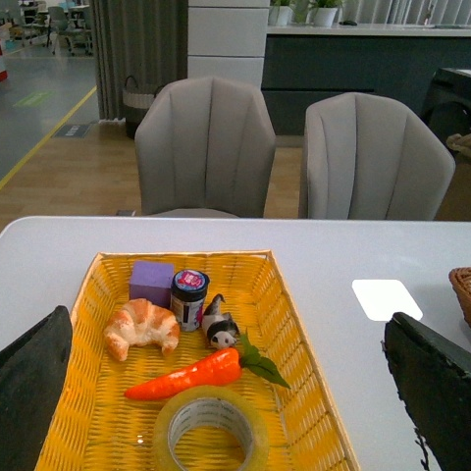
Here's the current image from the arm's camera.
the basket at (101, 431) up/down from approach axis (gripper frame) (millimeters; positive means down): 317
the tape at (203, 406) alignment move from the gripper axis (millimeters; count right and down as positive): 7, 283
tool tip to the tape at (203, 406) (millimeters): 340
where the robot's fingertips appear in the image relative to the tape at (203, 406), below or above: above
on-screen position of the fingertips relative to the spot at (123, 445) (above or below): above
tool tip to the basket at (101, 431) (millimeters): 380
